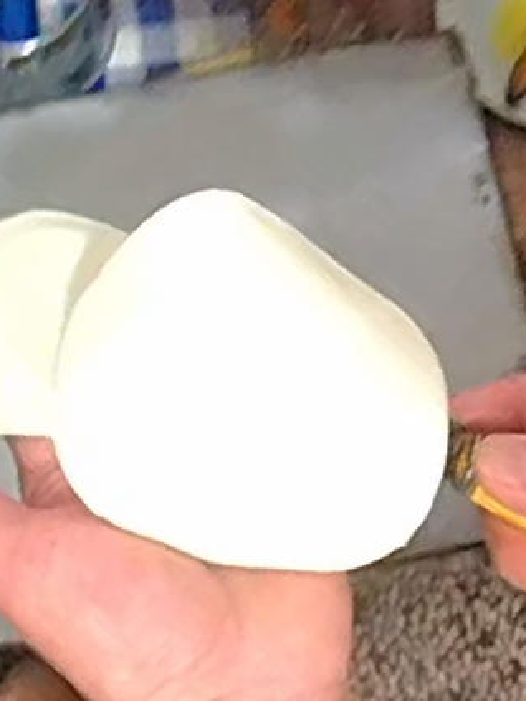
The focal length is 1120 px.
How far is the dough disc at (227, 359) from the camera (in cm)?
31.1
